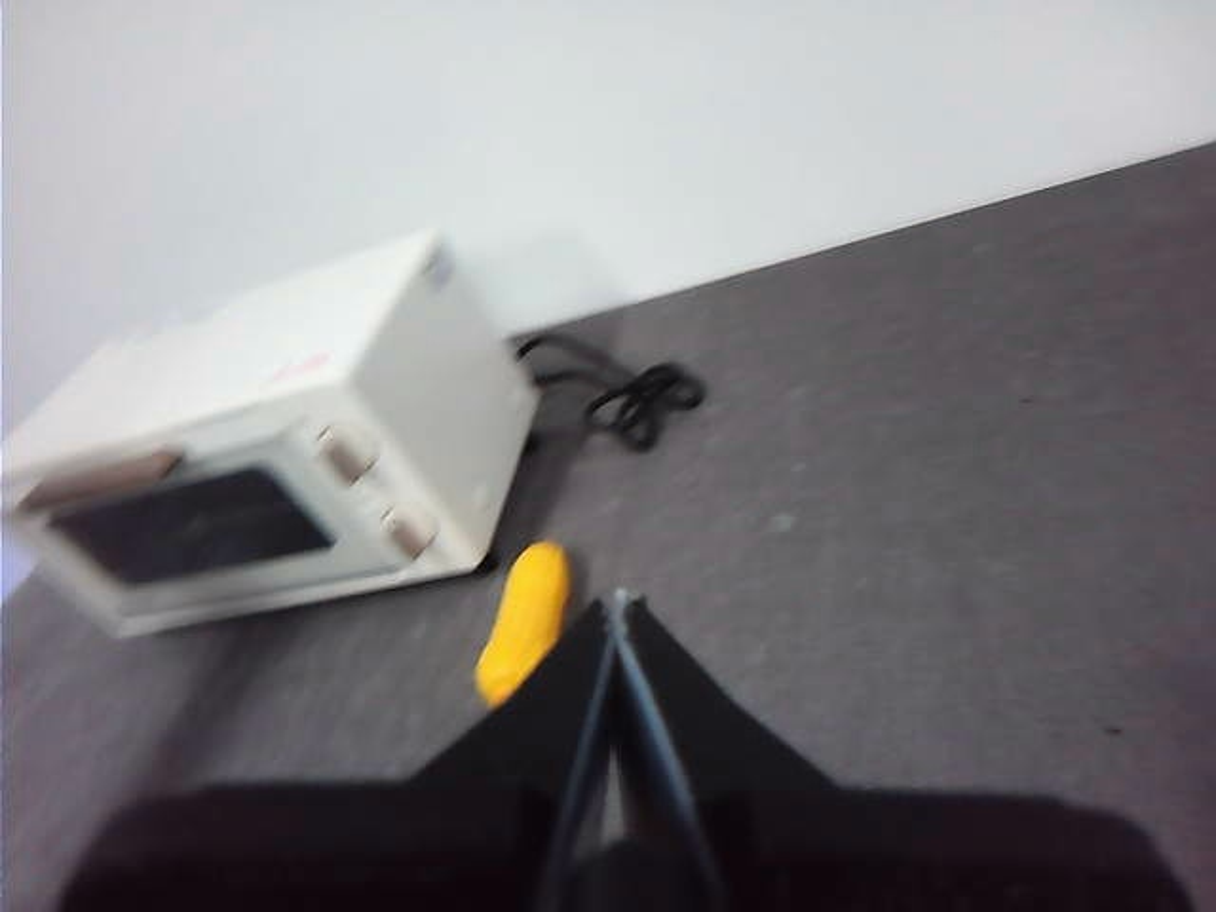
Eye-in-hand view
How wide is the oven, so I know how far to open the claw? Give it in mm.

246 mm

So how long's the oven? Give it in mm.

406 mm

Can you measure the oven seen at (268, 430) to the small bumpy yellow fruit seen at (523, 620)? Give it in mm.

200 mm

